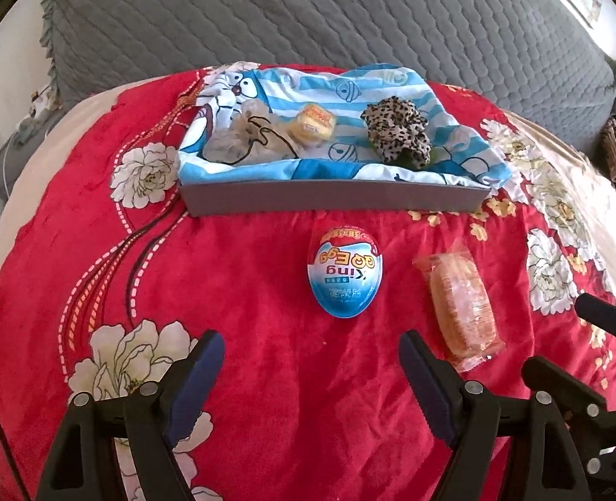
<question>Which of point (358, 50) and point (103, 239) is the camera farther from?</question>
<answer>point (358, 50)</answer>
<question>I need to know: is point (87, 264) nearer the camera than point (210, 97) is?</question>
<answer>yes</answer>
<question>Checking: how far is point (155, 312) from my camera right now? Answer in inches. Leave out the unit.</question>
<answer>6.9</answer>
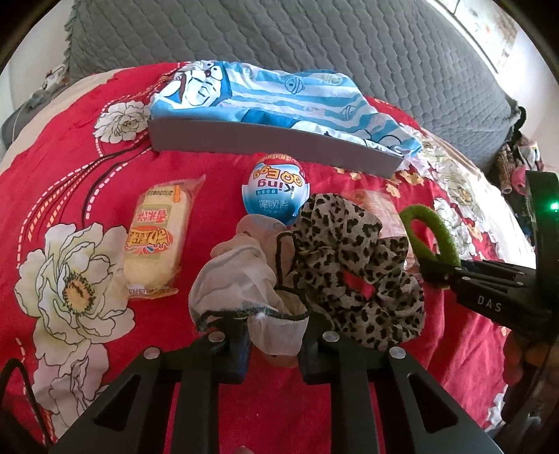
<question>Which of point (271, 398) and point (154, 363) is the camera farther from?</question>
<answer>point (271, 398)</answer>
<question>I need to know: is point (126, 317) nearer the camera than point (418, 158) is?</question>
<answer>yes</answer>
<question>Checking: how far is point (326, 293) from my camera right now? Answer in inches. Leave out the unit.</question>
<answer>4.8</answer>
